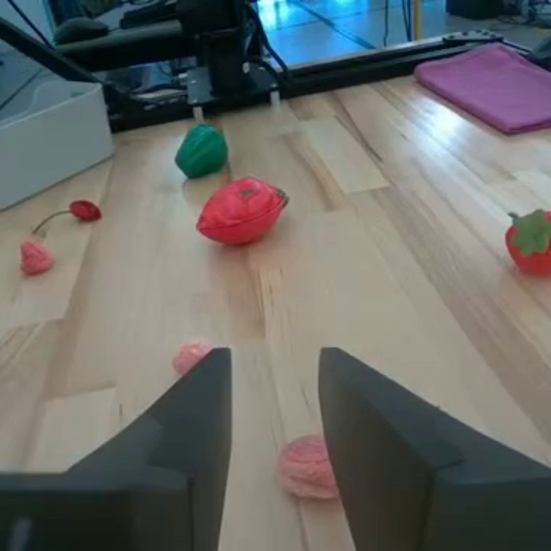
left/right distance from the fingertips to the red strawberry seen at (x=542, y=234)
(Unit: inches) It's 6.6 inches to the right.
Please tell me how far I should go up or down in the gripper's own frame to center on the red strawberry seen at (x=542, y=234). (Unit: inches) Move 0.9 inches down.
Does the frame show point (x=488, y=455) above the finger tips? No.
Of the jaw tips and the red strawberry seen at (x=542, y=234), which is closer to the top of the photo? The red strawberry seen at (x=542, y=234) is closer to the top edge than the jaw tips.
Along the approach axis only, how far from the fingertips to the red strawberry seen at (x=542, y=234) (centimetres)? Something like 18.4 centimetres.
